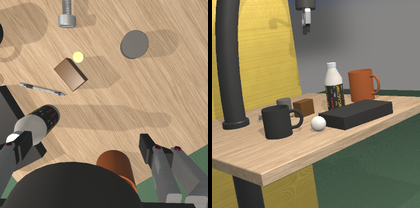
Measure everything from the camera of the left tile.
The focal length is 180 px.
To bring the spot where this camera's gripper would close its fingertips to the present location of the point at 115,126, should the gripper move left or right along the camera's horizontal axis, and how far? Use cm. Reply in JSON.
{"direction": "right", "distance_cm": 4.4}

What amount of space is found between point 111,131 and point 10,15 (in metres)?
0.359

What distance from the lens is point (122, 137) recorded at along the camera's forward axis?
1.493 ft

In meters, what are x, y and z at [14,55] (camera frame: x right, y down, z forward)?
(-0.210, -0.114, 0.421)

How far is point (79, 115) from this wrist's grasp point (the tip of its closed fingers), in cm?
27.9

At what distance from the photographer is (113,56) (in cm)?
41.8

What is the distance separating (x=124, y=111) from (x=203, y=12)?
0.887ft

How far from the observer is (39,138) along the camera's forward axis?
32.7cm

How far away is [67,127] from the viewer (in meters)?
0.453

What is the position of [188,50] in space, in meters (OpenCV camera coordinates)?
(0.187, -0.119, 0.413)

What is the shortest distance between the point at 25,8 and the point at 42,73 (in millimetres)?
146

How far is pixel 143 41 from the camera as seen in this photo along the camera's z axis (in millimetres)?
368

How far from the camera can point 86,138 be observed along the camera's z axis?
0.458 metres

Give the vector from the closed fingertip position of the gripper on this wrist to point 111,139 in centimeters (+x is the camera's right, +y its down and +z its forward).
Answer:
(3.5, 5.6, 28.6)

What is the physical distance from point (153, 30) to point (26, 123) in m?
0.327

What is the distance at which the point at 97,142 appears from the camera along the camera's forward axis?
0.459m

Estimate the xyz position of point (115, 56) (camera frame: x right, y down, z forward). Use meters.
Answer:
(0.025, -0.109, 0.418)

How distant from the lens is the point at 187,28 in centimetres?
40.4

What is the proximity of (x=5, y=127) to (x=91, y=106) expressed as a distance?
0.207 m

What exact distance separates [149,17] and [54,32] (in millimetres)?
213

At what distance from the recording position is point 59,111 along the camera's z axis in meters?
0.445
